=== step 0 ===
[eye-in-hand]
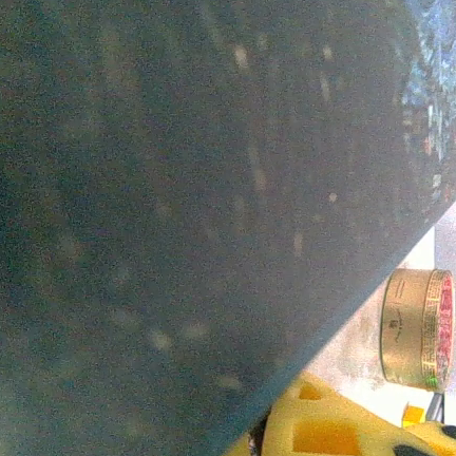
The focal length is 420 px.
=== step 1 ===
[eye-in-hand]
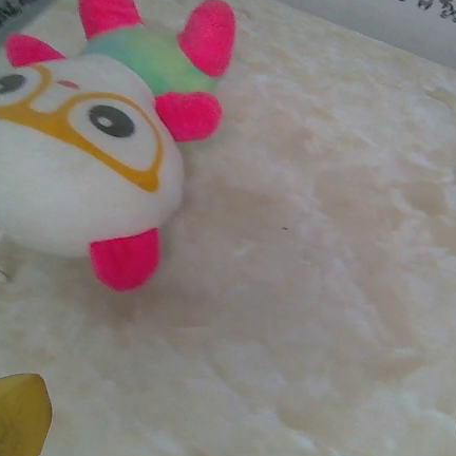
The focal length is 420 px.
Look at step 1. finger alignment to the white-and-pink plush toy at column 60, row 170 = 88 millimeters left, 22 millimeters up
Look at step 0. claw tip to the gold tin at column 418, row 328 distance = 239 millimeters
